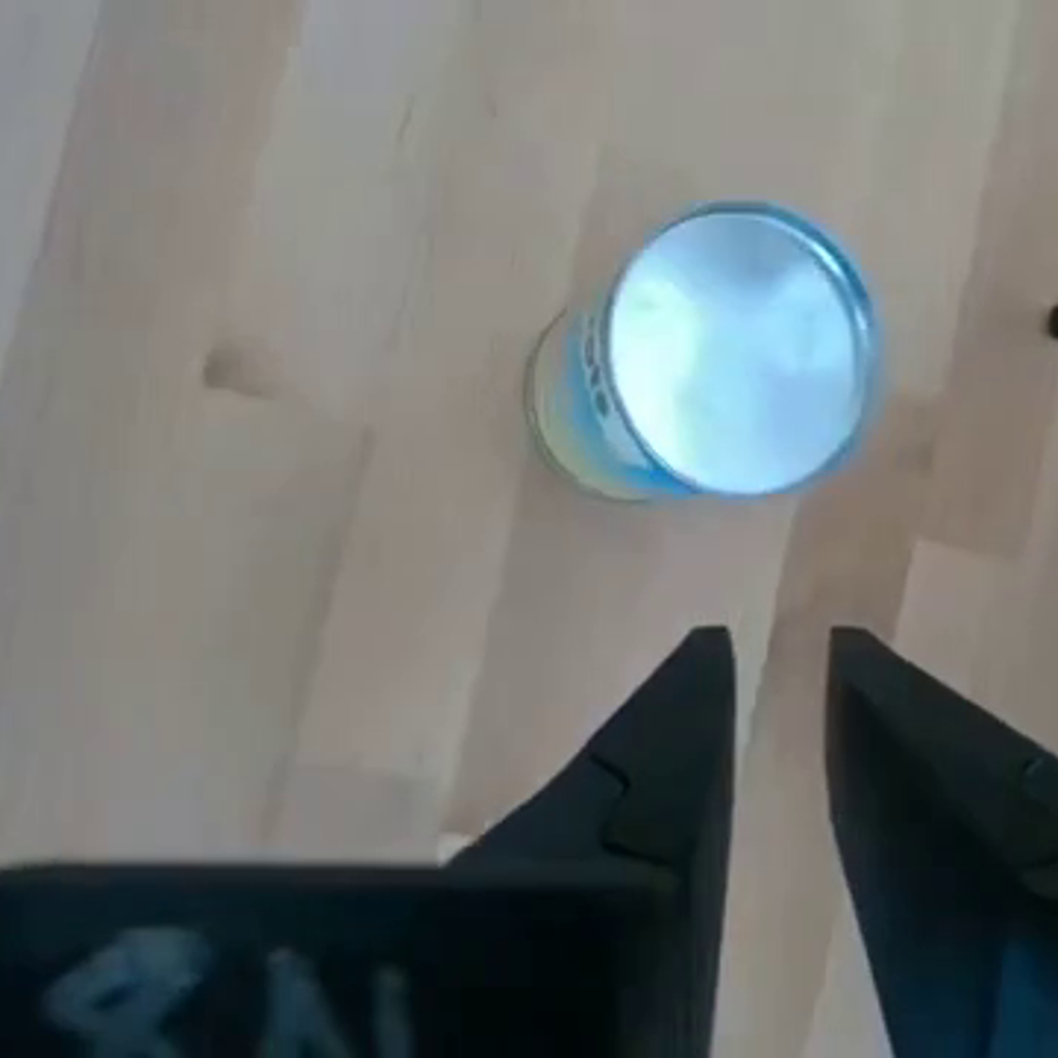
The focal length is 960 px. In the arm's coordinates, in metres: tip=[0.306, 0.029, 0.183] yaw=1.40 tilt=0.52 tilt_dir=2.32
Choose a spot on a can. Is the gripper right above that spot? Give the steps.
Can: pixel (703, 386)
Spot straight below the gripper: (499, 614)
Gap right in the picture ≈ 0.029 m
Gap up in the picture ≈ 0.054 m
Picture right, in the arm's axes = (cos(yaw), sin(yaw)) = (cos(1.40), sin(1.40)) = (0.170, 0.985)
Picture up, in the arm's axes = (-sin(yaw), cos(yaw)) = (-0.985, 0.170)
Move = gap right * picture right + gap up * picture up = 0.029 * (0.170, 0.985) + 0.054 * (-0.985, 0.170) = (-0.048, 0.038) m
New position = tip + move = (0.306, 0.029) + (-0.048, 0.038) = (0.258, 0.067) m
Length of the move = sqrt((-0.048)^2 + 0.038^2) = 0.061 m
Lined up (within 0.02 m)? 0.061 >= 0.02, so no
